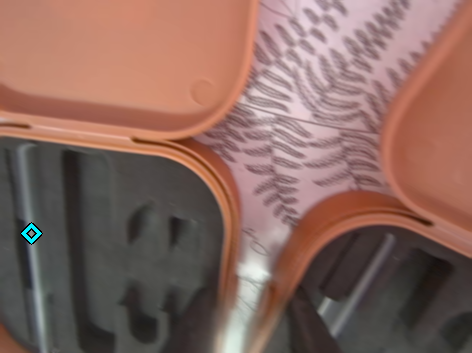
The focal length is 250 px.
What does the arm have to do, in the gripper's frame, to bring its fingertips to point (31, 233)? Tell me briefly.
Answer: 83mm left, 23mm up and 11mm forward, gripper frame.
